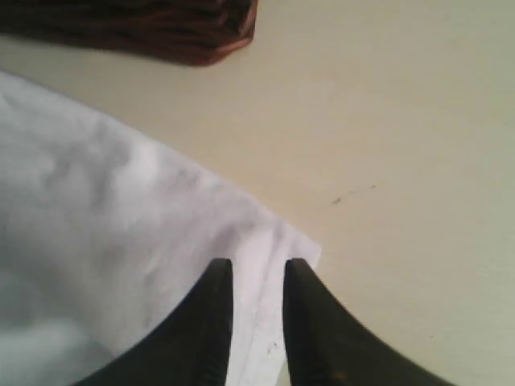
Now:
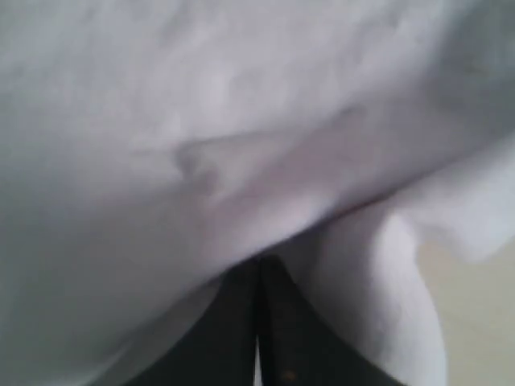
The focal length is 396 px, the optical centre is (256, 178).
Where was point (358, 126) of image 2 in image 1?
out of view
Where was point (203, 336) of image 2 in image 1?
on the gripper
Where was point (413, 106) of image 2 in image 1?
out of view
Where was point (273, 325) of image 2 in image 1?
on the gripper
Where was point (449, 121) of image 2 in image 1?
out of view
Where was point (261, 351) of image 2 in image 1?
on the gripper
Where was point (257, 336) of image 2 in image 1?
on the gripper
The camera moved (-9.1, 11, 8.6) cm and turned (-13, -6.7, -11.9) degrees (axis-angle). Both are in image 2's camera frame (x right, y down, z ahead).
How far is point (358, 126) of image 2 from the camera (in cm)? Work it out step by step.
Match in image 1: out of view, so can't triangulate
Depth ≈ 11.2 cm
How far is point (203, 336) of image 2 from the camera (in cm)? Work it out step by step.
Match in image 1: it moves with the camera, so can't triangulate
Depth ≈ 7.6 cm
